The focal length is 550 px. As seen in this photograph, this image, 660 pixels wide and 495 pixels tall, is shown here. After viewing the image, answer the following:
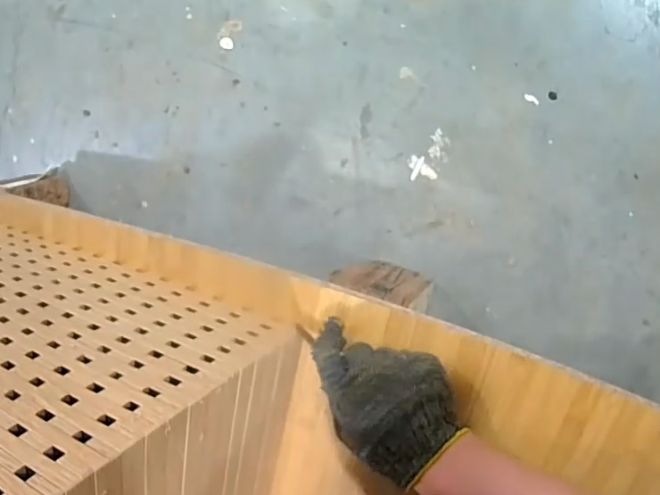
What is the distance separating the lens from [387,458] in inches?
14.81

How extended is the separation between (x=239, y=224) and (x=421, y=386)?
1.108 feet

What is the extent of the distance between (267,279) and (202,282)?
0.219 ft

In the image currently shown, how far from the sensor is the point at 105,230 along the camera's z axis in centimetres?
54.9

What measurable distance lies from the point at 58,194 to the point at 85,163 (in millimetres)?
61

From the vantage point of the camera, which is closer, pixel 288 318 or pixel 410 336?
pixel 410 336

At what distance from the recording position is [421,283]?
0.537 metres

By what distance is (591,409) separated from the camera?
0.390 m

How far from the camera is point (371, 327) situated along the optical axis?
0.448 m

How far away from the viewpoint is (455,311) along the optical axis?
0.571m

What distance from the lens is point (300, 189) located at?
604 mm

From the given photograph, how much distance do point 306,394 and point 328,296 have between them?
4.00 inches

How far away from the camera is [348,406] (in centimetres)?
37.6

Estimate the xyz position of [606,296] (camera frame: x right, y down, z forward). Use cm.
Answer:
(28.0, 3.5, 50.6)

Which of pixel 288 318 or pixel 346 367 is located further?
pixel 288 318

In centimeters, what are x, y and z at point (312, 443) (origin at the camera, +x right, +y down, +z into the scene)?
(-1.5, 18.5, 49.5)

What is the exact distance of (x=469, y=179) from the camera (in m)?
0.536

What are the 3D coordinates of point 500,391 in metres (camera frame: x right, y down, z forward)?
(0.140, 0.111, 0.419)

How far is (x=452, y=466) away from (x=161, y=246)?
13.19 inches

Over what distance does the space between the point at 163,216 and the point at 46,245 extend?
0.168m
